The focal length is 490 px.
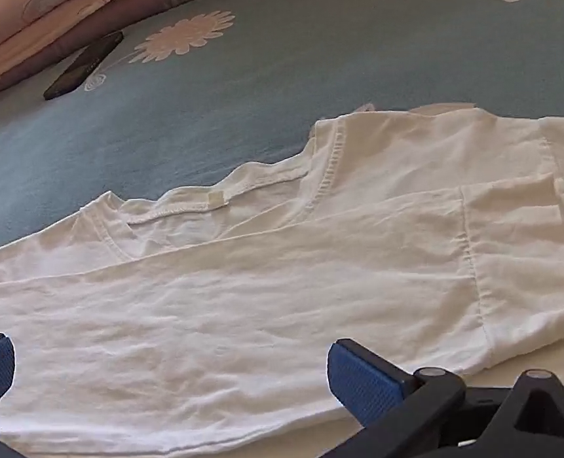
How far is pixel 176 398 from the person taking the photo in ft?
0.712

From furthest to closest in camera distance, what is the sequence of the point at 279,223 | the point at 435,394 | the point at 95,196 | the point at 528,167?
the point at 95,196
the point at 279,223
the point at 528,167
the point at 435,394

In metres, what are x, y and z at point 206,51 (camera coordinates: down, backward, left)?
(-0.203, -0.528, 0.080)

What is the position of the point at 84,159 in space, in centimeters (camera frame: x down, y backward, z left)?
(-6.6, -42.8, 18.4)

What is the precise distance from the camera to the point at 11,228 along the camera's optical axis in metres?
0.382

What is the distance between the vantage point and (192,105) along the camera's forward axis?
1.428 feet

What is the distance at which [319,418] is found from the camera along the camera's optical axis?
18.8 centimetres

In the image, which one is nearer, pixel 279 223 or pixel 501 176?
pixel 501 176

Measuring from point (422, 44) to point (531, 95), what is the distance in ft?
0.389

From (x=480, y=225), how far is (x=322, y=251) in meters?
0.083

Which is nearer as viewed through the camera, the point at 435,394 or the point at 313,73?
the point at 435,394

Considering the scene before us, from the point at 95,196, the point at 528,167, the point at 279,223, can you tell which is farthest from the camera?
the point at 95,196

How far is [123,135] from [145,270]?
0.198 metres

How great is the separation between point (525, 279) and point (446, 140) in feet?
0.349

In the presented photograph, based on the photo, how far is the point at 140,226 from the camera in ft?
1.066

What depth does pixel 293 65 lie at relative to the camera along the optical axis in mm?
424

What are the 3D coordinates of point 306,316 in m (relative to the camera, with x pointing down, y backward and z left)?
(0.041, -0.229, -0.012)

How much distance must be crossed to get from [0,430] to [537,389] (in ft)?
0.865

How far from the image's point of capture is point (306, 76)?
40.0 centimetres

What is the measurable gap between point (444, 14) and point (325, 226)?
0.269 meters

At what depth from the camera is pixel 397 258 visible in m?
0.234

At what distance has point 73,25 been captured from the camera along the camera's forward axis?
73.9 centimetres

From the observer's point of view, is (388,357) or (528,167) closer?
(388,357)
